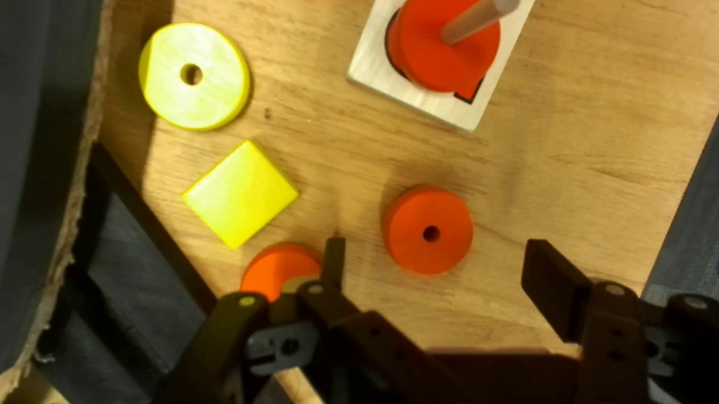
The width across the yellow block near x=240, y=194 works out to 3.4 centimetres.
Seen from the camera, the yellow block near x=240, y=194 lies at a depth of 15.2 centimetres.
